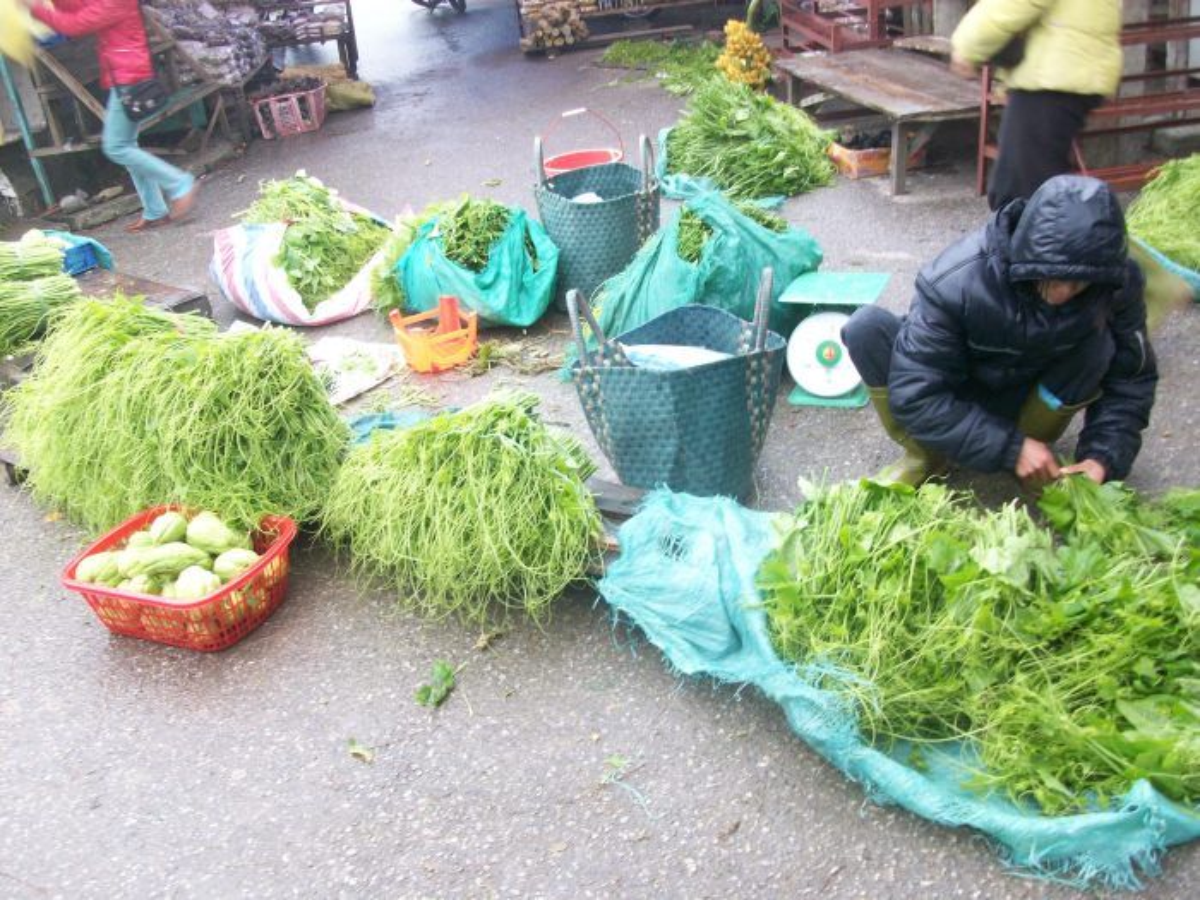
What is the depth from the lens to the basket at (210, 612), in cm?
271.1
